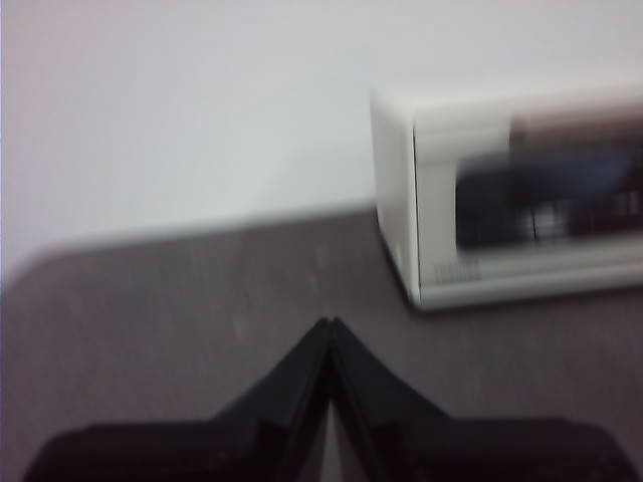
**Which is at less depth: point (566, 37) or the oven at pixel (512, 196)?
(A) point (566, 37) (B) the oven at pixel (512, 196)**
(B)

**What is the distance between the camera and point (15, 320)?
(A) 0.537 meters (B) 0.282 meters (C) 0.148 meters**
(A)

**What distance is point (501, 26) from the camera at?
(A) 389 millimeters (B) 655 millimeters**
(B)

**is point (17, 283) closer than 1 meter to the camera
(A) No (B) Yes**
(B)

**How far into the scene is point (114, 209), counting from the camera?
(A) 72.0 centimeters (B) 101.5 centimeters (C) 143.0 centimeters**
(A)

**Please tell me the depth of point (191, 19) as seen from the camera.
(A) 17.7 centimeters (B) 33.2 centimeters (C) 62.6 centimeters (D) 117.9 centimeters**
(C)

